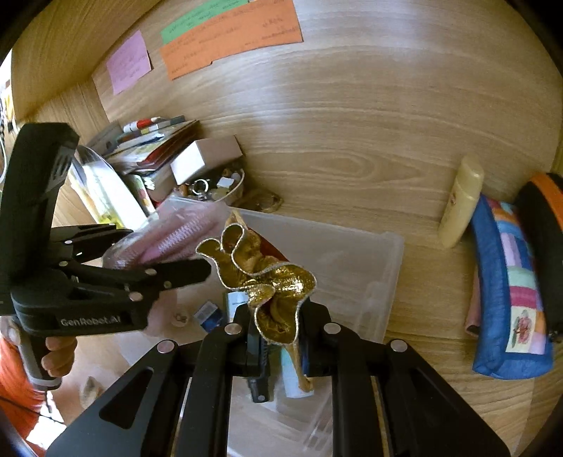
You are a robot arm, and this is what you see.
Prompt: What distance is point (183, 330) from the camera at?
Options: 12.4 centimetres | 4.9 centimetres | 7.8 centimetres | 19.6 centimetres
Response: 19.6 centimetres

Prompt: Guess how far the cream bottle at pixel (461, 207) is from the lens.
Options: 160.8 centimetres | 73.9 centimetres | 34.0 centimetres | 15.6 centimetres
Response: 15.6 centimetres

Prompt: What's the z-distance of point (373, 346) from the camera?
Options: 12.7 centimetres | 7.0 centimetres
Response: 7.0 centimetres

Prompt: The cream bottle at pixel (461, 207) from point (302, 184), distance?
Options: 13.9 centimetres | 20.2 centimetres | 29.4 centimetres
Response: 20.2 centimetres

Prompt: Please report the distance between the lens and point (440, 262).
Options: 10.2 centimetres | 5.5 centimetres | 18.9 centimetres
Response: 18.9 centimetres

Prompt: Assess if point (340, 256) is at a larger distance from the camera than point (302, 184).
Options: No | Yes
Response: No

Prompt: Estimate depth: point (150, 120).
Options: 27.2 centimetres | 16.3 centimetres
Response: 27.2 centimetres

